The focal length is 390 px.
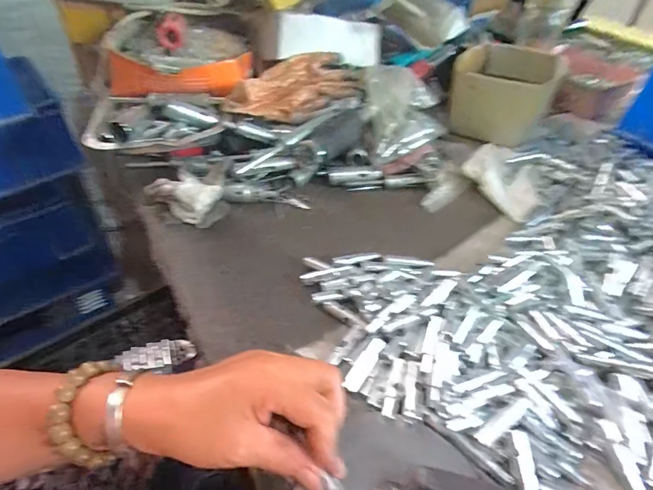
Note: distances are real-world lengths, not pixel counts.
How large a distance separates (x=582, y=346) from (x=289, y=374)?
269 mm

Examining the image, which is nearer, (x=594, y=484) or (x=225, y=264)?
(x=594, y=484)

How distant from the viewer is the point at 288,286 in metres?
0.402

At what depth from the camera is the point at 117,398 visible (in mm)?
255

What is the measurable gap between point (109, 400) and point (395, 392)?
0.204 metres

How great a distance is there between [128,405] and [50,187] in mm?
628

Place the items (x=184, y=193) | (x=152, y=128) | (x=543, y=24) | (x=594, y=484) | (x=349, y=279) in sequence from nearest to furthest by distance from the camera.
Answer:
1. (x=594, y=484)
2. (x=349, y=279)
3. (x=184, y=193)
4. (x=152, y=128)
5. (x=543, y=24)

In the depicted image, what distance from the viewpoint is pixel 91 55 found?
1.979ft

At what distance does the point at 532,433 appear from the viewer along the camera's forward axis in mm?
292

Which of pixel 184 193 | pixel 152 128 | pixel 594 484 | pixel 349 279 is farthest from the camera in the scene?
pixel 152 128

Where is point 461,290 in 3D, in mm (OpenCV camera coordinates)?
(129, 43, 372)

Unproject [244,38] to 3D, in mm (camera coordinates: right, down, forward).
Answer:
(-127, -319, 602)

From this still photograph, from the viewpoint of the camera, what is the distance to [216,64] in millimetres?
502

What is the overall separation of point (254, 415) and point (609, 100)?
0.805m

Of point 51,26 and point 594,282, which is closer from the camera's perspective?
point 594,282

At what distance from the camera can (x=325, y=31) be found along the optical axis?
578mm

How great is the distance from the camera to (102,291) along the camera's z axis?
0.955m

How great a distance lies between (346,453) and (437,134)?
0.428m

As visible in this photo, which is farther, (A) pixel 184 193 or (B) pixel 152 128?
(B) pixel 152 128

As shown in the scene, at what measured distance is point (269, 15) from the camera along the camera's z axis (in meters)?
0.561

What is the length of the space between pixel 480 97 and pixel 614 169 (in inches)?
8.32

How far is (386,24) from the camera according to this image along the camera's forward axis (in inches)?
24.75

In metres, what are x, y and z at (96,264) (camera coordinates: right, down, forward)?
(-0.520, 0.045, 0.880)
